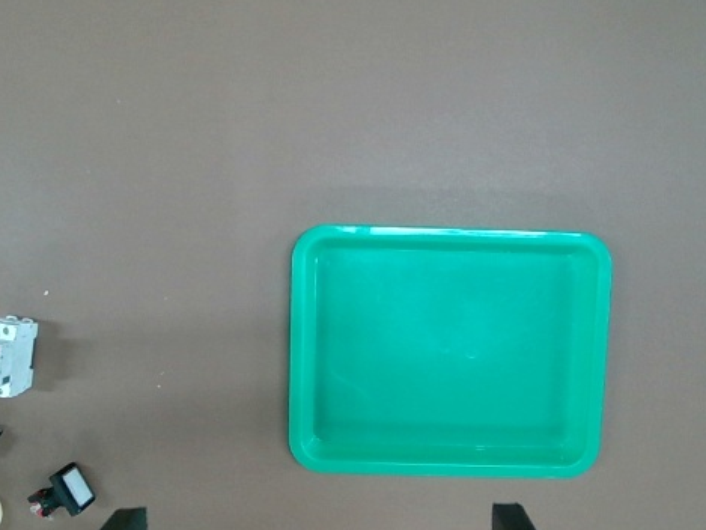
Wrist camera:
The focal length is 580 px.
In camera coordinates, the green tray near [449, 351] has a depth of 631 mm.
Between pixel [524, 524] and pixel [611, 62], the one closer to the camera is pixel [524, 524].
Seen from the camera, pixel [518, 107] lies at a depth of 620 mm.
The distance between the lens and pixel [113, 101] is 627 mm.
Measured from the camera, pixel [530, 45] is 618 mm away.
